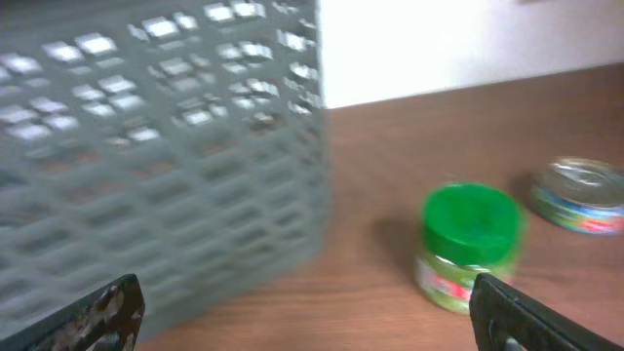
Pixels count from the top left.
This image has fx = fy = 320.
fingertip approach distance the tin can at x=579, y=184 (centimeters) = 19.6
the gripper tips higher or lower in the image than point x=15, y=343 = higher
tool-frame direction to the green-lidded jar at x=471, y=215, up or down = down
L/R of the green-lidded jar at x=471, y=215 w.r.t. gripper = right
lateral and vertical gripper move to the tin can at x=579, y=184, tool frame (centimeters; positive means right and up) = [25.5, -6.1]
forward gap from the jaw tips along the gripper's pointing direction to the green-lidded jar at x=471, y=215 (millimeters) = 118
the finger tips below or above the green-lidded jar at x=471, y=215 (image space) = below
